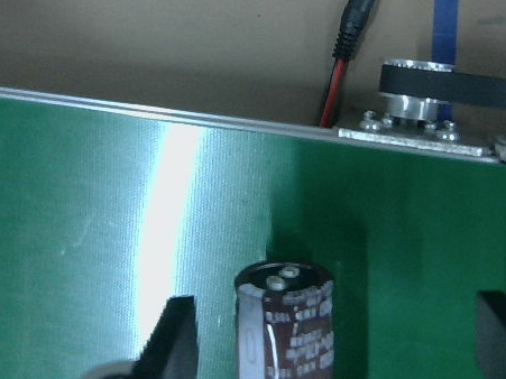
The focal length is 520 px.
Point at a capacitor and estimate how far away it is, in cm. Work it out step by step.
Pixel: (285, 333)
Edge pixels: (237, 324), (331, 324)
Size in pixels = 331 - 237 = 94 px
Physical size ~ 2.7 cm
Distance from the camera = focal length * physical size / size in pixels = 520 * 2.7 / 94 = 14.9 cm
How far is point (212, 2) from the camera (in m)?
0.240
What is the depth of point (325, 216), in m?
0.170
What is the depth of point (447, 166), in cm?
16.0
